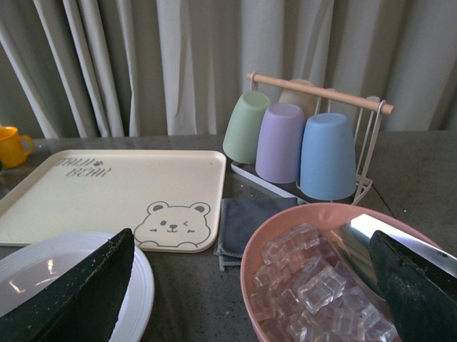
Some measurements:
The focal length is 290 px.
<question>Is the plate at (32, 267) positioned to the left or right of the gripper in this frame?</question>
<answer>Left, judging by the image.</answer>
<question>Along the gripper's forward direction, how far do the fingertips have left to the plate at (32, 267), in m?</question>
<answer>Close to 0.165m.</answer>
